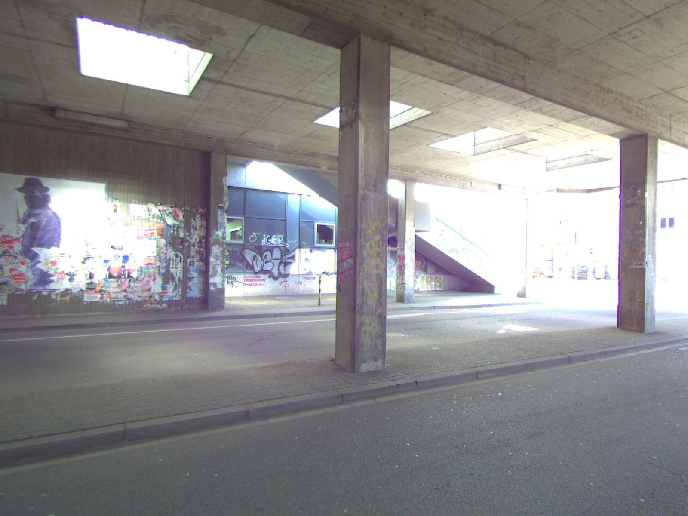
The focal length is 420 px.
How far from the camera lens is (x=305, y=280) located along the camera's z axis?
58.7 ft

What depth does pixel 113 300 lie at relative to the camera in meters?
11.3

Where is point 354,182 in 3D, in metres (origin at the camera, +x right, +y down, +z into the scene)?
(0.14, -0.89, 5.21)

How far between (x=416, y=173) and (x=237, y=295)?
8.12 meters

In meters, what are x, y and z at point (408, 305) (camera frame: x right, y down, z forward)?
(2.24, 1.60, 14.69)

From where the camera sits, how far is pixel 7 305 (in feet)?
33.5

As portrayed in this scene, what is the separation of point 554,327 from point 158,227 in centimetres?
1027

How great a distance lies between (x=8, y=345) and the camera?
7.26 metres

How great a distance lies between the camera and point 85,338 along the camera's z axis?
26.1 feet

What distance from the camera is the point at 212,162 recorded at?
1237 cm

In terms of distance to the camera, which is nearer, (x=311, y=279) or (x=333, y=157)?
(x=333, y=157)

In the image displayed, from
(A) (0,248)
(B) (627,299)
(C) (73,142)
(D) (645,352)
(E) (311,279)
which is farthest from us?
(E) (311,279)

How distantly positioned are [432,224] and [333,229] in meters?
14.0

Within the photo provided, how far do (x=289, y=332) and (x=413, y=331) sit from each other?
2588mm

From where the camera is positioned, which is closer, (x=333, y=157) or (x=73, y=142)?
(x=333, y=157)

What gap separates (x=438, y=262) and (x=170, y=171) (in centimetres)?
1344

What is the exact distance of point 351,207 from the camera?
5.24 meters

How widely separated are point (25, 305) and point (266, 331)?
6231 millimetres

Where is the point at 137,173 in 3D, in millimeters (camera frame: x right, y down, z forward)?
(-5565, -2185, 11613)

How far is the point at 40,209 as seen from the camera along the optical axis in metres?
10.5

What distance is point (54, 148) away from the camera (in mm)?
10655

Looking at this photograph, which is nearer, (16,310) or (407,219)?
(16,310)

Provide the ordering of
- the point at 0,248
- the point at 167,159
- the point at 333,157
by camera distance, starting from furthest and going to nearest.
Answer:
1. the point at 167,159
2. the point at 0,248
3. the point at 333,157
